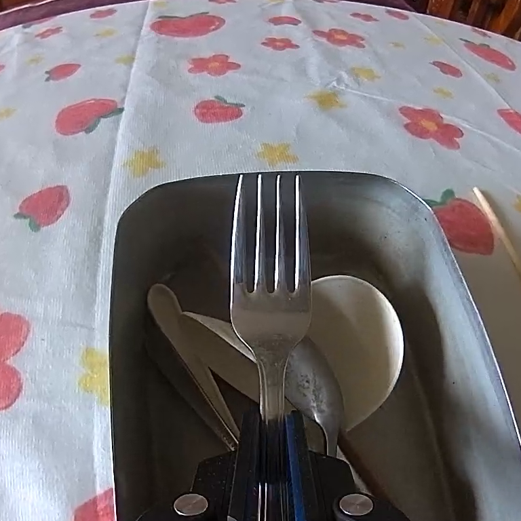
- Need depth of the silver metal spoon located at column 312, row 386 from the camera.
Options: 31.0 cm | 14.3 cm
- 14.3 cm
